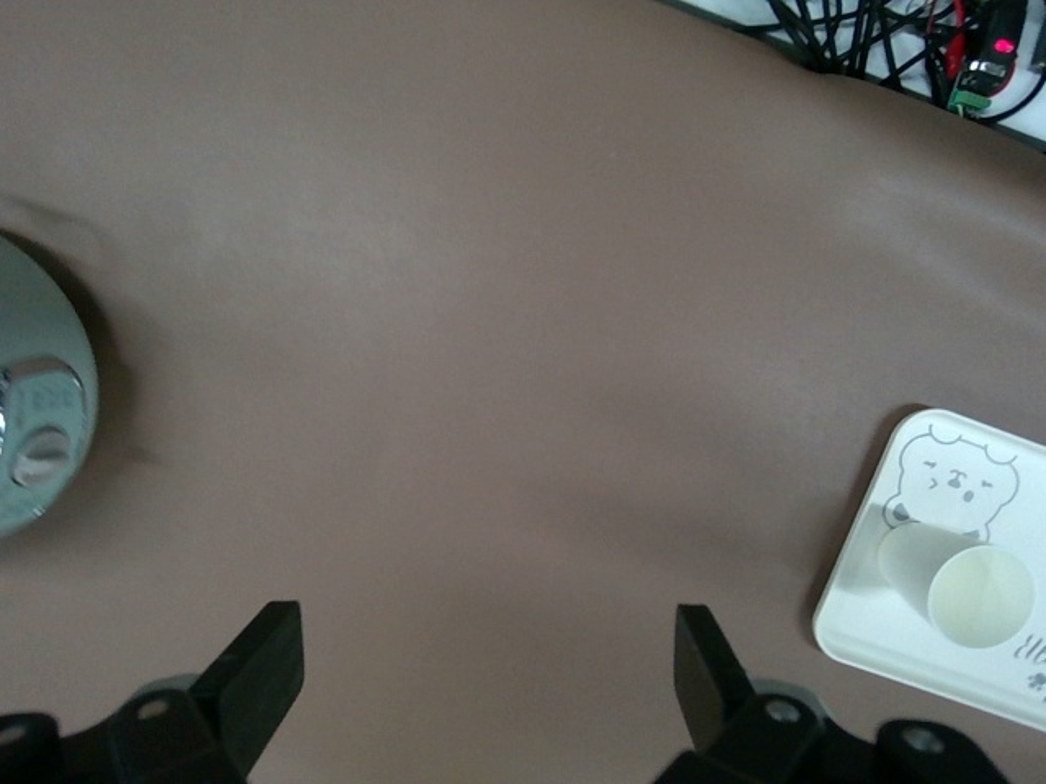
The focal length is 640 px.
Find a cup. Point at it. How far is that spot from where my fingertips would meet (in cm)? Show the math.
Where the fingertips would meet: at (488, 638), depth ~ 16.4 cm
Cup: at (965, 583), depth ~ 43.1 cm
Ahead = object depth - fingertip depth = 43.1 - 16.4 = 26.7 cm
Right of the fingertips ~ 31.0 cm
Down from the fingertips ~ 6.5 cm
Straight-line distance = sqrt(ahead**2 + right**2 + down**2) = sqrt(26.7**2 + 31.0**2 + 6.5**2) = 41.4 cm
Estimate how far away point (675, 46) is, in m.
0.47
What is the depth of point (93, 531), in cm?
50.8
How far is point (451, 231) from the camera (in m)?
0.48
